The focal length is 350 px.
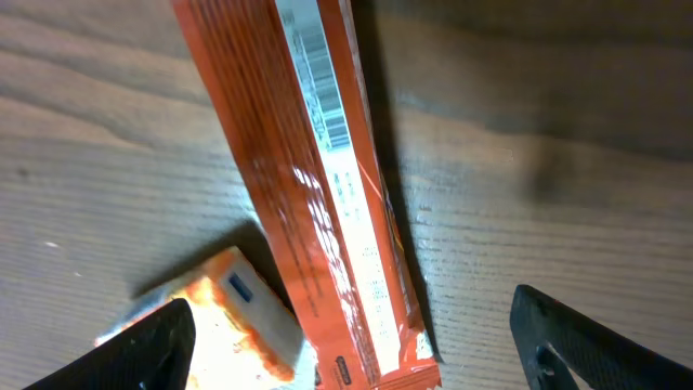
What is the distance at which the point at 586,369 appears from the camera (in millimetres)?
66

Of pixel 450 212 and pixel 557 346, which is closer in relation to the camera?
pixel 557 346

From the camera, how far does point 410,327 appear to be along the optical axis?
130mm

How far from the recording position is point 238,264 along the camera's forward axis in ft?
0.449

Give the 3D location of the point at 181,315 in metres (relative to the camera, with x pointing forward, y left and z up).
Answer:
(0.090, 0.042, -0.031)

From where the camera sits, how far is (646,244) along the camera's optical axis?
0.113 meters

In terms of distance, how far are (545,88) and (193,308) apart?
0.134 metres

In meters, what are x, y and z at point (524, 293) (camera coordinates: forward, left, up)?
(0.088, -0.046, -0.025)

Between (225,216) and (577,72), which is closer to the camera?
(577,72)

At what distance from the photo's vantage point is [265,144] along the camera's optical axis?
0.098 metres

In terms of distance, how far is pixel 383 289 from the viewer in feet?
0.390

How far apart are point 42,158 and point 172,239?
0.059 meters

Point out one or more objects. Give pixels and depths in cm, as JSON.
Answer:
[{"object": "box", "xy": [222, 314], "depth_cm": 12.4}, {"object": "bar", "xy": [314, 217], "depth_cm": 10.6}]

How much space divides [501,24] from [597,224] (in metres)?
0.071

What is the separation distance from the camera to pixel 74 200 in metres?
0.146

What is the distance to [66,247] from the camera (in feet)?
0.520

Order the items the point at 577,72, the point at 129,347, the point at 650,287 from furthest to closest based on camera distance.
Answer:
the point at 650,287 → the point at 577,72 → the point at 129,347

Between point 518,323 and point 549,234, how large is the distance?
4.0 cm
